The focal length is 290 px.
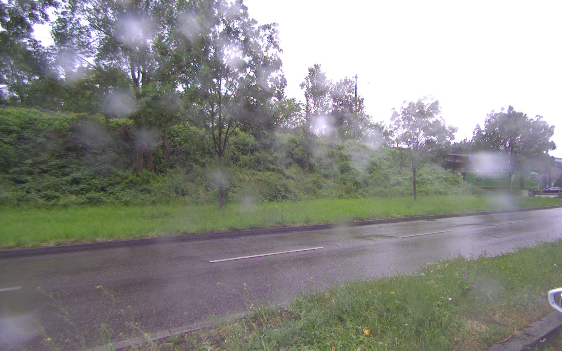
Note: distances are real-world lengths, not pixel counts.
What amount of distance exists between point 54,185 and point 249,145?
1303 cm

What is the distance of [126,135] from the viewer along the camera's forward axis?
775 inches

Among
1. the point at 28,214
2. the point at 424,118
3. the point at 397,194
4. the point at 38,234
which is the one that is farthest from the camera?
the point at 397,194

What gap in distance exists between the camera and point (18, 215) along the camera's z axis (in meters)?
10.1

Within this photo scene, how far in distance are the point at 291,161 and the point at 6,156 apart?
17.4 meters

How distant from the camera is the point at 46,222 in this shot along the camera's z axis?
8.30 meters

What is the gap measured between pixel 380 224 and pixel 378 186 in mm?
10093

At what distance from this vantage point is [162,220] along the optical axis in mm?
10225

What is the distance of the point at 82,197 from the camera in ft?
42.4

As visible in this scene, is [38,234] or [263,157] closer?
[38,234]

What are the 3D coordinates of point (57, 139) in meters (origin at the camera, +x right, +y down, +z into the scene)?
(-13.23, -2.14, 16.88)

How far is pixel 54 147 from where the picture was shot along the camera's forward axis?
16165 mm

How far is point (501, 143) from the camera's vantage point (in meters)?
28.9

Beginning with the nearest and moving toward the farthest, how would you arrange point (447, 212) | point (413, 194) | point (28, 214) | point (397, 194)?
point (28, 214) → point (447, 212) → point (413, 194) → point (397, 194)

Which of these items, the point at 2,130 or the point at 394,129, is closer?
the point at 2,130

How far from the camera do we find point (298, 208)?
44.6ft

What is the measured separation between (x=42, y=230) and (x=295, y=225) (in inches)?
296

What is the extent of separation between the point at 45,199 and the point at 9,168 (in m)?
3.82

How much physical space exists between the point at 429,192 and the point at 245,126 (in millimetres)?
18907

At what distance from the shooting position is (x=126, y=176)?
15.8 m

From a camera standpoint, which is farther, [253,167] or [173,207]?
[253,167]

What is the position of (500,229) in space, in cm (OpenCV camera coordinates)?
(749, 172, 993)

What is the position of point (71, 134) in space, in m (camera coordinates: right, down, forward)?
(-12.86, -2.48, 17.48)
